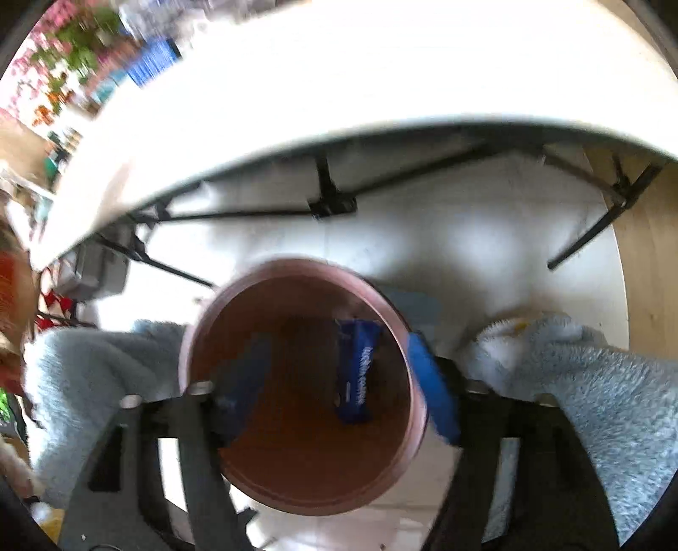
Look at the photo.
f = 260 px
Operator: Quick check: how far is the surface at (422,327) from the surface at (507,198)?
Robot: Straight line: 14.8 in.
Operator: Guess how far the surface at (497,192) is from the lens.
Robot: I'd say 20.9 in.
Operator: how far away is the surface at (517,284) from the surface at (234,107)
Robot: Close to 22.9 in.
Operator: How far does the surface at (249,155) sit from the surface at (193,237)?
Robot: Estimated: 33.2 in.
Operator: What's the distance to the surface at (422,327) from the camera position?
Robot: It's roughly 20.3 in from the lens.
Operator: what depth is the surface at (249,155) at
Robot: Estimated at 3.4 in.
